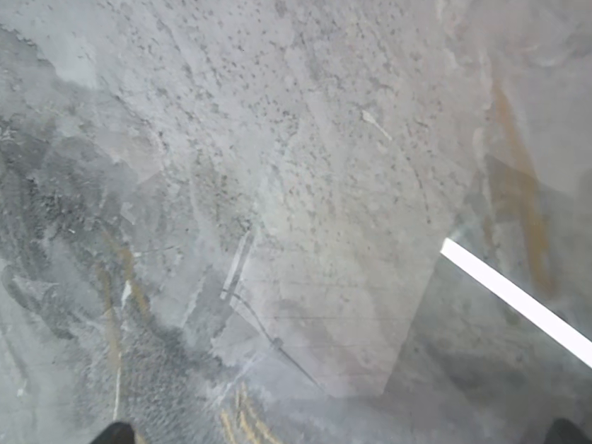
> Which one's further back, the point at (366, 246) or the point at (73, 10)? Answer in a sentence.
Of the point at (366, 246) and the point at (73, 10), the more remote from the camera is the point at (73, 10).
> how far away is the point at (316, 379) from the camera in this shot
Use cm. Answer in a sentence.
Seen from the camera, the point at (316, 379) lies at a depth of 12.7 cm.
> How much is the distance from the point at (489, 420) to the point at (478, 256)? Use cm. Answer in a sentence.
The real-world distance between the point at (489, 420) and the point at (478, 256) is approximately 3.5 cm.
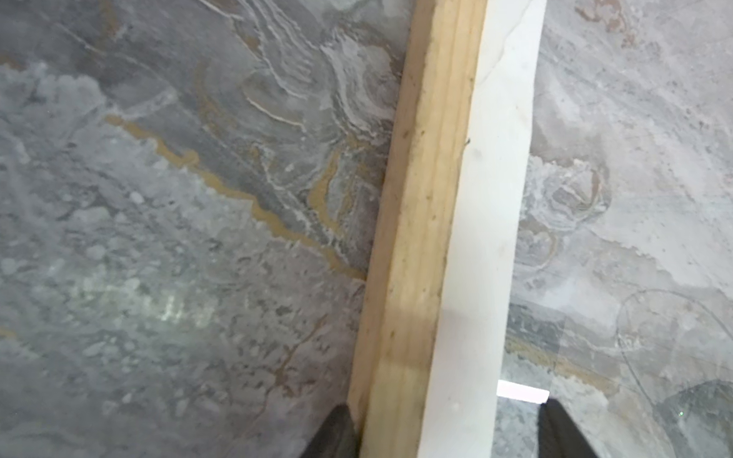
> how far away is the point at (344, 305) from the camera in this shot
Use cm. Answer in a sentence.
Seen from the camera, the point at (344, 305) lies at a depth of 11.9 cm.
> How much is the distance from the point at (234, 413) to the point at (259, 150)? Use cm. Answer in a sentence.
The real-world distance between the point at (234, 413) and the point at (259, 150) is approximately 6.0 cm.
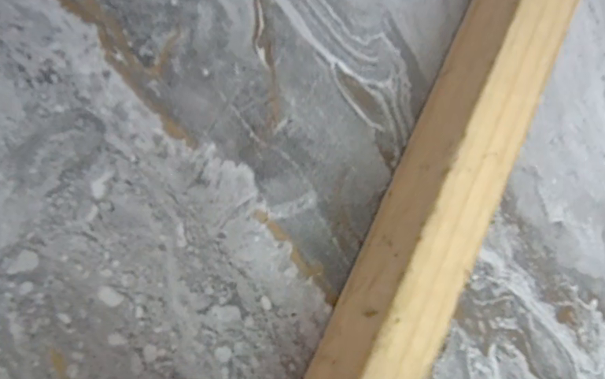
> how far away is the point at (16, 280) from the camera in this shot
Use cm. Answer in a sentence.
Seen from the camera, the point at (16, 280) lies at a depth of 8.9 cm.
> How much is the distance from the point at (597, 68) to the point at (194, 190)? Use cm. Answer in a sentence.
The real-world distance between the point at (597, 68) and the point at (194, 190) is approximately 12.4 cm.
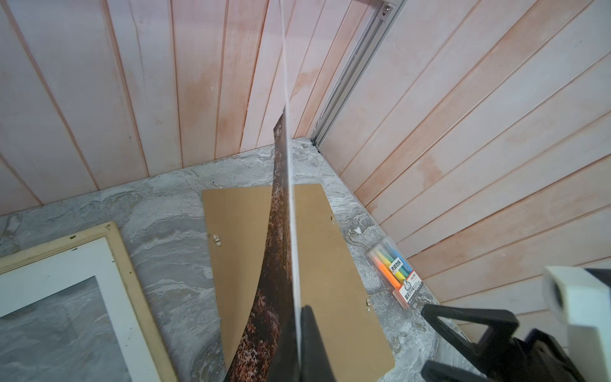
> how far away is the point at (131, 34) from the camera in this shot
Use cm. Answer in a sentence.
Seen from the camera, the point at (131, 34) lies at a depth of 26.2 cm.
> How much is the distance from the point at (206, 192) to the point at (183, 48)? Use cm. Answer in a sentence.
The real-world distance between the point at (206, 192) and the point at (183, 48) is approximately 23.6 cm.
